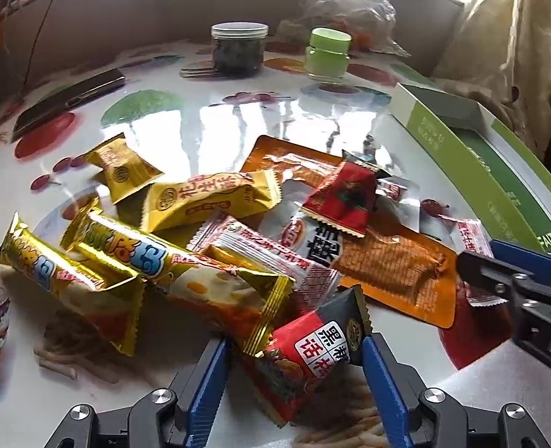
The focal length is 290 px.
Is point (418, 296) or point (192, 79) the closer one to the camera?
point (418, 296)

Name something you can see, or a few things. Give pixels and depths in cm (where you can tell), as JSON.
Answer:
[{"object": "dark jar", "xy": [239, 50], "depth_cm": 31.1}, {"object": "orange pouch", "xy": [396, 270], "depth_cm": 14.7}, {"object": "plastic bag", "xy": [348, 0]}, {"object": "green jar", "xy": [326, 55], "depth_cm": 30.6}, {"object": "phone", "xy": [70, 100], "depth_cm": 26.9}]

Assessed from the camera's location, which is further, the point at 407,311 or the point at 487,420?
the point at 407,311

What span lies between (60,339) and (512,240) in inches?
11.55

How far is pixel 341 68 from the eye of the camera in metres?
0.32

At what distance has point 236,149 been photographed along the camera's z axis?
214mm

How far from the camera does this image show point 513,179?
0.797 ft

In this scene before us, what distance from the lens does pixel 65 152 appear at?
0.691ft

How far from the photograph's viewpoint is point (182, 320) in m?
0.13

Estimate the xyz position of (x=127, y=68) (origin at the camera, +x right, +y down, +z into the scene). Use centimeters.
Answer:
(-22.6, -24.5, 35.5)

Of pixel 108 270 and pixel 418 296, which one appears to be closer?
pixel 108 270

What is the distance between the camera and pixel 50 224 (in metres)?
0.16

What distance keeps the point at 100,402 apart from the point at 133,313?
47 millimetres

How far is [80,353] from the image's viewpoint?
0.11 metres

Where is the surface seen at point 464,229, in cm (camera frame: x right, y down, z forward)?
(12.3, 0.0, 16.2)

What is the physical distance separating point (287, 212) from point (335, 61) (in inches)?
9.89

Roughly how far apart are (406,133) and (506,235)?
14.5 cm

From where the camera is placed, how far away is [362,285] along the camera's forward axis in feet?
0.47
